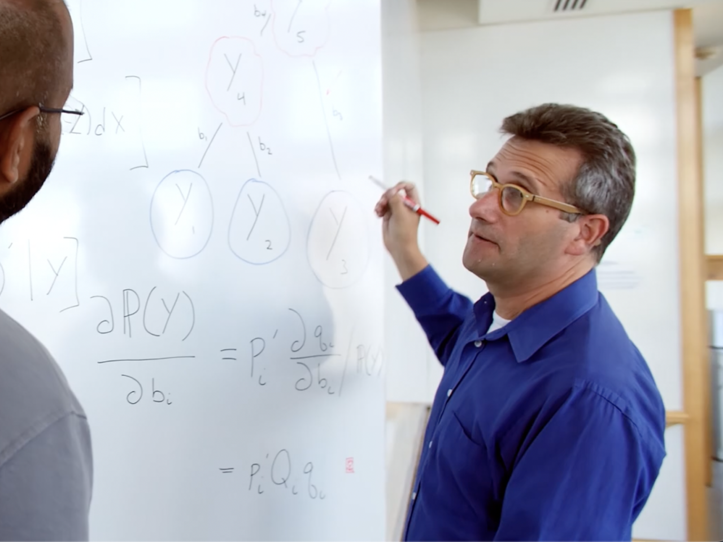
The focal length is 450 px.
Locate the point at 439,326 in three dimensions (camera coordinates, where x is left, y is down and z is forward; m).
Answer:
(-0.20, 0.14, 1.13)

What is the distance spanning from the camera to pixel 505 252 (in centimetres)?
85

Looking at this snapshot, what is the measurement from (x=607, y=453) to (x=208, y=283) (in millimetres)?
641

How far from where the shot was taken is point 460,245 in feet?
6.89

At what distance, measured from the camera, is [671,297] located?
6.47ft

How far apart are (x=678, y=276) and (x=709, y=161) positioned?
952mm

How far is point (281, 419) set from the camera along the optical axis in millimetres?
774

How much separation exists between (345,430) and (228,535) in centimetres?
25

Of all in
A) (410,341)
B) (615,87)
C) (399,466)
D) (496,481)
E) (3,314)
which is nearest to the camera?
(3,314)

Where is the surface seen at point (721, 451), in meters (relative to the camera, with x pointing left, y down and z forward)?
(-2.01, 1.01, 2.52)

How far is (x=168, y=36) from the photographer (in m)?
0.74

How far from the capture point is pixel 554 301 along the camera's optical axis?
0.79m

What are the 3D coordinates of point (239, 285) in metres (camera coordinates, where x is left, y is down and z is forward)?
(0.20, 0.02, 0.76)

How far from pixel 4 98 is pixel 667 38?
2338 mm

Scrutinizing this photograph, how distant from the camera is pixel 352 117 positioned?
0.82m

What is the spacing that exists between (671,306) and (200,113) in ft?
6.79

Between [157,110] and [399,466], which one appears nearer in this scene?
[157,110]

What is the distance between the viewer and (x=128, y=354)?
0.73 metres

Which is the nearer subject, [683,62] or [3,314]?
[3,314]

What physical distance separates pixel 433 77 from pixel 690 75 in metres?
1.06

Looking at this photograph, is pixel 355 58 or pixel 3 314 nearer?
pixel 3 314

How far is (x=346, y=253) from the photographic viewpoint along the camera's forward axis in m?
0.83

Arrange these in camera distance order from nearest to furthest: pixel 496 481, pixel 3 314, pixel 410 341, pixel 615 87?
pixel 3 314, pixel 496 481, pixel 410 341, pixel 615 87
